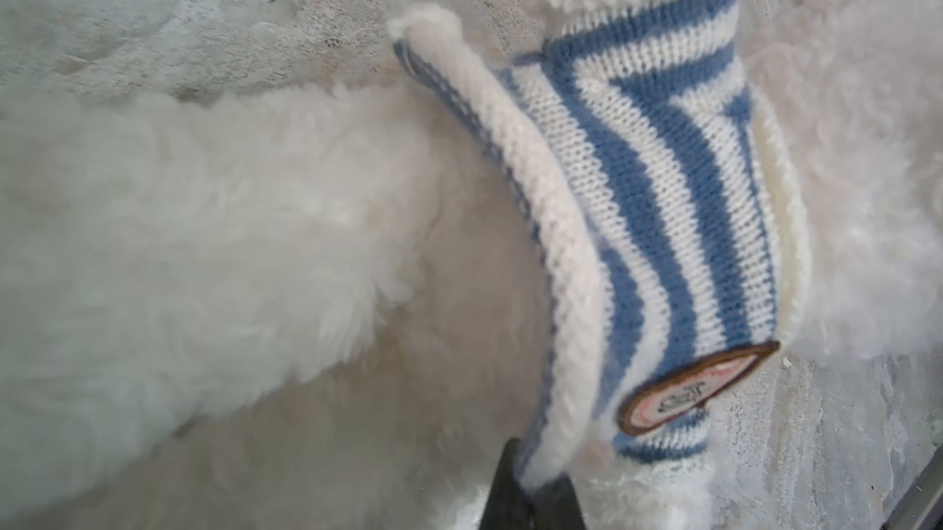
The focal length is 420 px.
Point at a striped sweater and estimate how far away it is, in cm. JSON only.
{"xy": [624, 124], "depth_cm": 8.9}
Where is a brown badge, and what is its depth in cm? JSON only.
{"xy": [662, 399], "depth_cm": 9.8}
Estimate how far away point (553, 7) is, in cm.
8.8
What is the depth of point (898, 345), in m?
0.109
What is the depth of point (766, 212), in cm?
9.0
